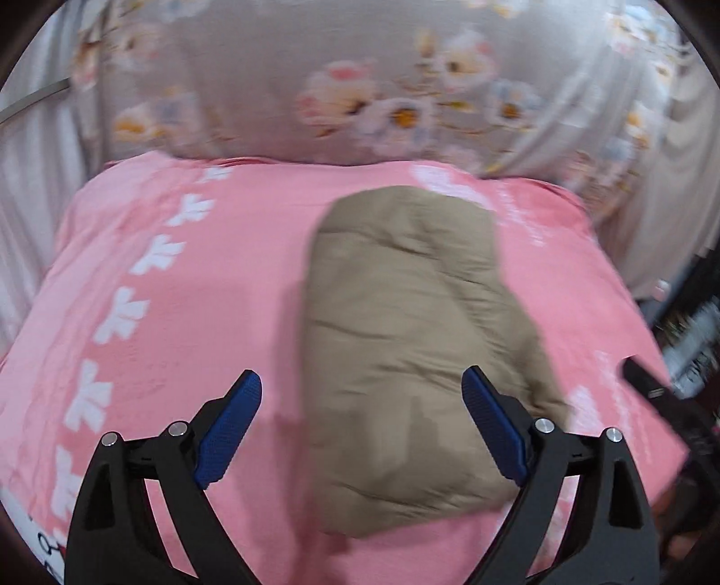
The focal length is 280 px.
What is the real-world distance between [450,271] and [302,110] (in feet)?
1.795

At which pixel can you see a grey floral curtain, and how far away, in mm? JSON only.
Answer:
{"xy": [383, 90], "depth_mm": 509}

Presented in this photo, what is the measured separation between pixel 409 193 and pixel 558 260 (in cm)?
49.3

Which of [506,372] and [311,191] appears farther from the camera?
[311,191]

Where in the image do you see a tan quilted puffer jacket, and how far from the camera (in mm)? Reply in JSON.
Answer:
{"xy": [405, 342], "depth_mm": 194}

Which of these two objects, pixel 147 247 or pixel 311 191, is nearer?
pixel 147 247

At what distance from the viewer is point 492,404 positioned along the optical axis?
0.081 meters

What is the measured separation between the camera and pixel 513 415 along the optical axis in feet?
0.238

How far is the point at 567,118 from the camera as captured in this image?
511 mm

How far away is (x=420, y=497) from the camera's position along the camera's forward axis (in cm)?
13.3

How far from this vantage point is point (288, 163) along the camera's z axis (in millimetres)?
681

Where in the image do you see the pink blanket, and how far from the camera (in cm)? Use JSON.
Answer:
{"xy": [180, 324], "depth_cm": 33.3}

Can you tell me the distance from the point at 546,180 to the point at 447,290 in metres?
0.802

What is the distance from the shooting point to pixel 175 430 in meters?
0.062

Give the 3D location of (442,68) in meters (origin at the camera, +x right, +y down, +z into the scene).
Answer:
(0.194, -0.523, 0.470)

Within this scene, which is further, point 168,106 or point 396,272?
point 168,106

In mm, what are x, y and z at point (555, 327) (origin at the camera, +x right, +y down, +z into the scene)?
(338, 62, 391)

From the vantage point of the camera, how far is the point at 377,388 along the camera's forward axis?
178mm

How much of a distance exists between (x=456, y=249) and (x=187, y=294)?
1.256 feet

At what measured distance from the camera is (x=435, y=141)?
0.671 metres
